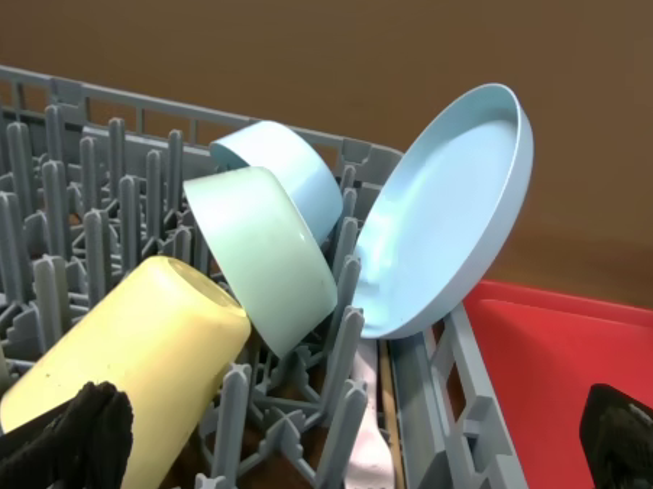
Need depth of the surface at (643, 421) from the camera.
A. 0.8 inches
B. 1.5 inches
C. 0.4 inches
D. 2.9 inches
D
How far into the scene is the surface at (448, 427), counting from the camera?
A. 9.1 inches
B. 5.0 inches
A
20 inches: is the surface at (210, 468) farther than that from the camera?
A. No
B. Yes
A
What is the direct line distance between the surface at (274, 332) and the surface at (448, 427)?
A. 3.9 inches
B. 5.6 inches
A
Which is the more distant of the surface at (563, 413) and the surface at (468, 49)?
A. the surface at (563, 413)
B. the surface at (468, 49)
B
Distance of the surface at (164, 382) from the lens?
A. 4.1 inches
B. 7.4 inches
B
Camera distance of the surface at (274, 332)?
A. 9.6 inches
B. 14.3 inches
A
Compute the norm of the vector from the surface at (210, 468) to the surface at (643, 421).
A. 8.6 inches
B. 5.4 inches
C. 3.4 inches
A
